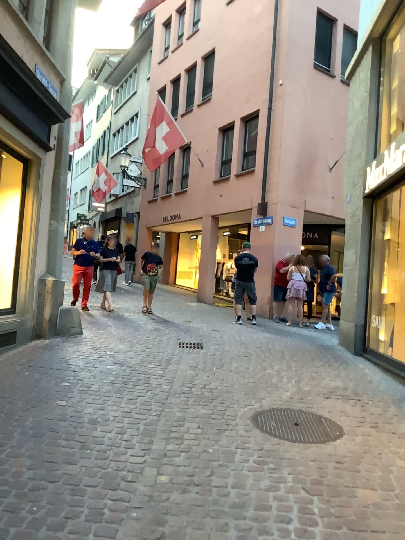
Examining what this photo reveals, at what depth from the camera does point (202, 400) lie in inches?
157

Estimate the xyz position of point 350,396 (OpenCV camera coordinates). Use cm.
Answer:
(145, 130, 438)

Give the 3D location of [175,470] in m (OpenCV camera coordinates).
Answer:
(-0.16, 1.23, 2.67)

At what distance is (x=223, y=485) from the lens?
99.6 inches

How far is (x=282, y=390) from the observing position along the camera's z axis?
4.47 meters

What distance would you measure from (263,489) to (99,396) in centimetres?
185

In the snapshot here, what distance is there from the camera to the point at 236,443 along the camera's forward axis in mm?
3127

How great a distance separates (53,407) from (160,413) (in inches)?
33.2

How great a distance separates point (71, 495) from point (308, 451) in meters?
1.59

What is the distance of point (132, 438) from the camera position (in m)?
3.08

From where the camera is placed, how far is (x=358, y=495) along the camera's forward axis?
2.48 meters

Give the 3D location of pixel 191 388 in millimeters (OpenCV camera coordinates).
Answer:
(-95, 1208, 4363)

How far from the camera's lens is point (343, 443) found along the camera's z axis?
3.24 meters

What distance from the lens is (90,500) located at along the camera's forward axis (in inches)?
90.4

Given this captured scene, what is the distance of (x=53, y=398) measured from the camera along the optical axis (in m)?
3.69
